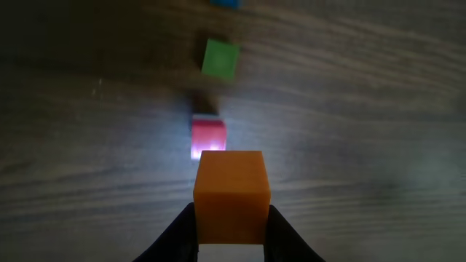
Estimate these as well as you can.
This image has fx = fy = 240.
The orange cube sits 8 centimetres from the camera.
